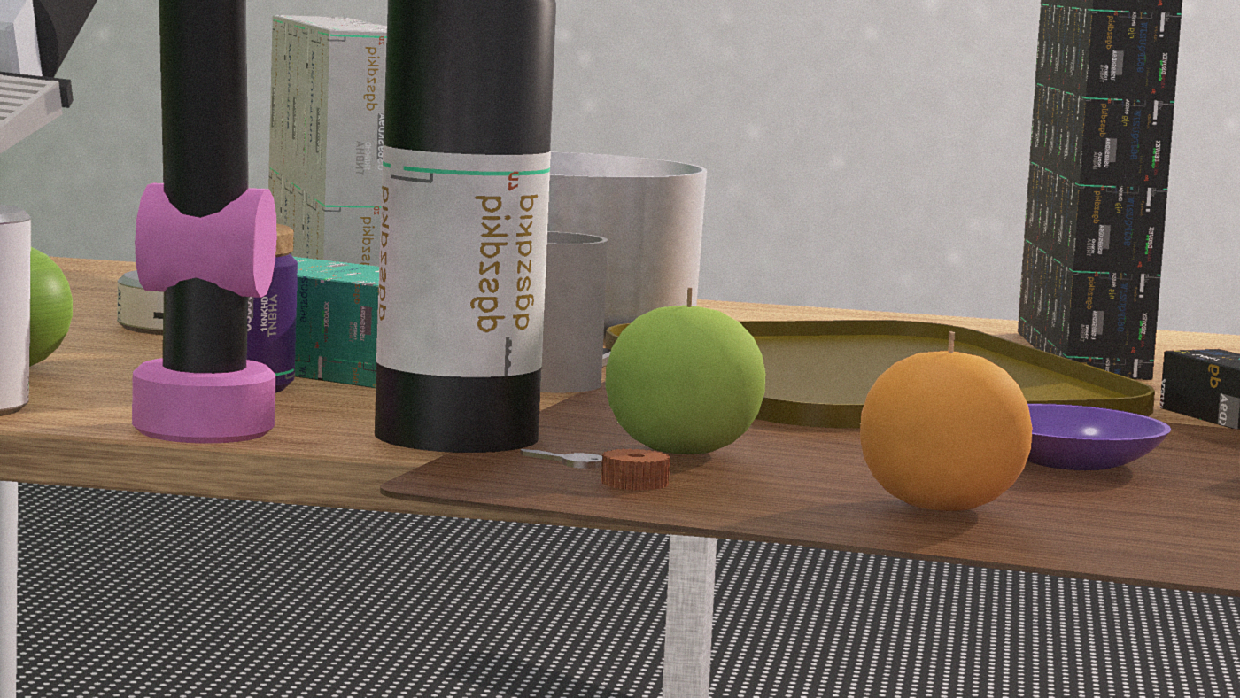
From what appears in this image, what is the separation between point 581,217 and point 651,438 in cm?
40.3

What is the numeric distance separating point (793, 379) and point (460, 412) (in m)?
0.33

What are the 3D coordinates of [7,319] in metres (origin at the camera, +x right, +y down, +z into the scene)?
(-0.329, -0.016, 1.353)

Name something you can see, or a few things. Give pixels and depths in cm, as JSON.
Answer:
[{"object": "gear", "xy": [635, 469], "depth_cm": 123.3}]

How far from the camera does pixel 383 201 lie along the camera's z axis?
1318mm

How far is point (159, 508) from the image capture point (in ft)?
15.19

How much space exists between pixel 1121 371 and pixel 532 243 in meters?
0.52

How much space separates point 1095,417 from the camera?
1396 millimetres

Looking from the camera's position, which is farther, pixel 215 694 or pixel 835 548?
pixel 215 694

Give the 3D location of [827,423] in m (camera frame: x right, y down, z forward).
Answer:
(0.118, 0.042, 1.424)

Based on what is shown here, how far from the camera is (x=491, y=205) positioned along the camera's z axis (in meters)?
1.29

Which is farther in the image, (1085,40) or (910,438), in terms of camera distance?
(1085,40)

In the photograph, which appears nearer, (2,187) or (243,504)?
(243,504)

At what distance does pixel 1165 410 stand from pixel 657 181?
378 mm

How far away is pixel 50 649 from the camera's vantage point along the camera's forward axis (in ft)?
12.10

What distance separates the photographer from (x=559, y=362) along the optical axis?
1496 millimetres

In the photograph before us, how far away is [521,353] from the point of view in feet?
4.31

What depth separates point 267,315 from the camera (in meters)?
1.45
